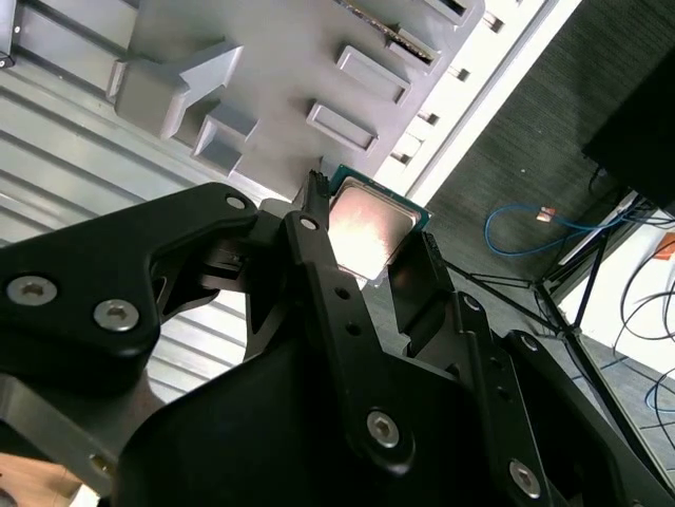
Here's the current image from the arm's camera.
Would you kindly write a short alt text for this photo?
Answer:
A black robotic gripper seen from above, with a computer chip at its tips beside a grey moulded tray.
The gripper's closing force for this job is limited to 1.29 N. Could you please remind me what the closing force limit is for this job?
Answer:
The closing force limit for this job is 1.29 N.
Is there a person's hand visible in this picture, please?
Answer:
No, there is no person's hand visible in the picture.
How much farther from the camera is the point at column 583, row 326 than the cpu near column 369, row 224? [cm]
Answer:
Roughly 123.8 cm.
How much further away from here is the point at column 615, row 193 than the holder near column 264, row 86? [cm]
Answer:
Close to 93.2 cm.
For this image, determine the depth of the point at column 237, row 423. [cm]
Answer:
Maybe 6.2 cm.
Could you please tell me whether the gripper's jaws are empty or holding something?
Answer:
The jaws are holding a thin, square item with a shiny metal top.
